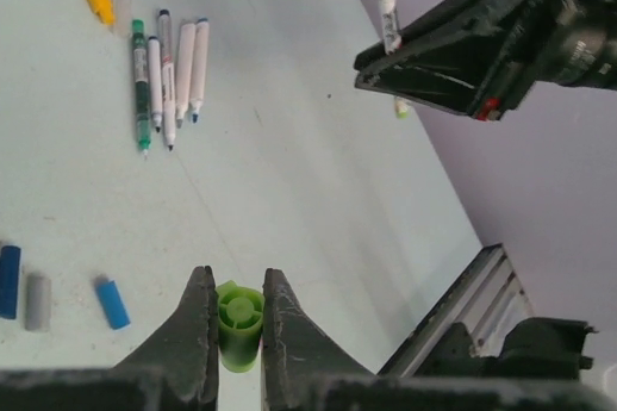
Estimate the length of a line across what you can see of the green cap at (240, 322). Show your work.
Actual size ~ 2.1 cm
Edges: (240, 287), (240, 372)
Apparent size = 372 - 287 = 85 px
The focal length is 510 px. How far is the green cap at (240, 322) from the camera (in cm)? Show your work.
Distance = focal length * actual size / apparent size = 510 * 2.1 / 85 = 12.6 cm
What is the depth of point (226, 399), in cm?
36.6
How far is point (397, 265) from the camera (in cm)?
56.6
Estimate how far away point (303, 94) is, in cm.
54.7
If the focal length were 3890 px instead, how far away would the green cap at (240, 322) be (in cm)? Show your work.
Distance = focal length * actual size / apparent size = 3890 * 2.1 / 85 = 96.1 cm
